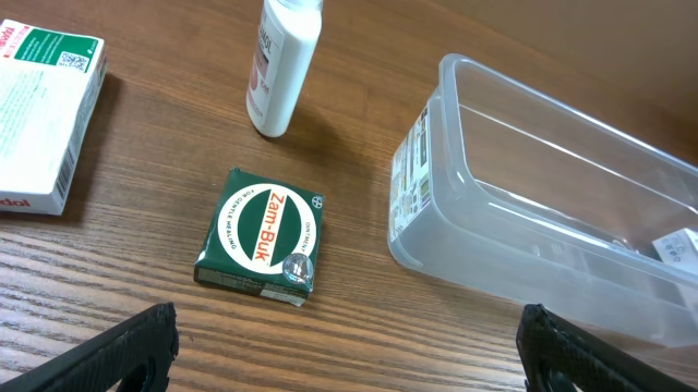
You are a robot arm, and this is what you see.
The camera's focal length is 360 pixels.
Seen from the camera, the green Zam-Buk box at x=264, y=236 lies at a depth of 19.5 cm.
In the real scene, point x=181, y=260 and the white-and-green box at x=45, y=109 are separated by 10.9 cm, point to point.
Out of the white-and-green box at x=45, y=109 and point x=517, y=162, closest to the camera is the white-and-green box at x=45, y=109.
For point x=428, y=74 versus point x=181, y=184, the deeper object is point x=428, y=74.
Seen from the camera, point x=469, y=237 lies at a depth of 20.0 cm.
